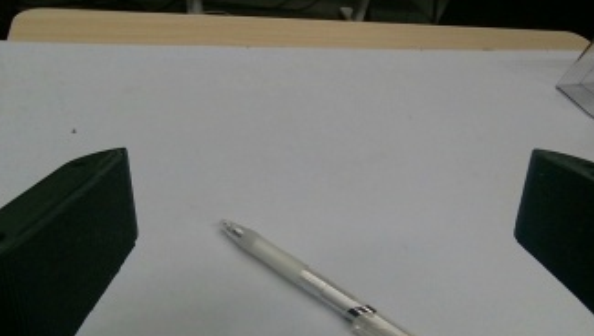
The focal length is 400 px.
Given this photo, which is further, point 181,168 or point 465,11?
point 465,11

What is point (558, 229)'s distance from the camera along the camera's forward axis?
0.281 feet

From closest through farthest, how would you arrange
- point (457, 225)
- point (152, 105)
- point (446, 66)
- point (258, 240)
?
point (258, 240)
point (457, 225)
point (152, 105)
point (446, 66)

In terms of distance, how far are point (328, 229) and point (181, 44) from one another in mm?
246

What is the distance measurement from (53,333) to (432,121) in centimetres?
33.6

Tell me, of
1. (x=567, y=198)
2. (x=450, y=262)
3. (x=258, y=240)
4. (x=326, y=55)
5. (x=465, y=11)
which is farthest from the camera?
(x=465, y=11)

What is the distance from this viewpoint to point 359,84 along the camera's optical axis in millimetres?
368

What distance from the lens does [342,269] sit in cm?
23.0

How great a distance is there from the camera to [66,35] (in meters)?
0.36

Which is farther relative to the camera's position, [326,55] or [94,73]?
[326,55]

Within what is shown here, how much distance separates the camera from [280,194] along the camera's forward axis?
0.850ft

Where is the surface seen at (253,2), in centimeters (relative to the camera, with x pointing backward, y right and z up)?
(-181.7, -20.2, 76.6)

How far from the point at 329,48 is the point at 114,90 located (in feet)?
0.69

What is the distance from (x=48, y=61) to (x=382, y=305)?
0.977 ft

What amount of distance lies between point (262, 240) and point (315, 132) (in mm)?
114

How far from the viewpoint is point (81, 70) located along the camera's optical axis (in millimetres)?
303

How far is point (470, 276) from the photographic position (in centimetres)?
24.5

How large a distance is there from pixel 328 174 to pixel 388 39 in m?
0.28

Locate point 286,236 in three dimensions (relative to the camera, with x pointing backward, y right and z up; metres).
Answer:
(-0.238, -0.006, -0.041)

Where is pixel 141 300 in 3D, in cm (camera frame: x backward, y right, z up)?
(-19.6, -7.6, -6.5)

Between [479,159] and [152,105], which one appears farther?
[479,159]

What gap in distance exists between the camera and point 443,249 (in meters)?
0.26

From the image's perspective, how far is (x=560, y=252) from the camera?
0.09 metres
